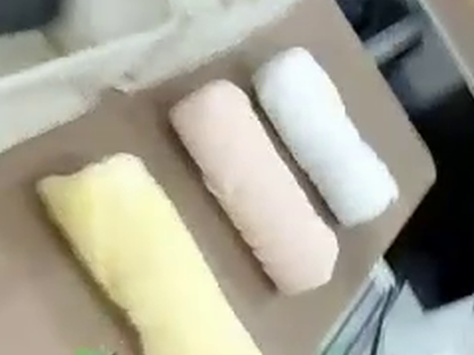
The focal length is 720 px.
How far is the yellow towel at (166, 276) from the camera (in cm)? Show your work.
Actual size ≈ 7.1 cm
Edges: (122, 306), (200, 254)
Size in pixels = sqrt((200 - 122)^2 + (306 - 254)^2) = 94 px
Depth = focal length * actual size / size in pixels = 720 * 7.1 / 94 = 54.4 cm
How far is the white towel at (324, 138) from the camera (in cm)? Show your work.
Actual size ≈ 21.4 cm
Edges: (273, 58), (374, 216)
Size in pixels = sqrt((374 - 273)^2 + (216 - 58)^2) = 188 px
Depth = focal length * actual size / size in pixels = 720 * 21.4 / 188 = 82.0 cm
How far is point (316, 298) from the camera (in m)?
0.75
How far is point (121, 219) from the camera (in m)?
0.51
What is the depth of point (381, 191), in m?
0.82
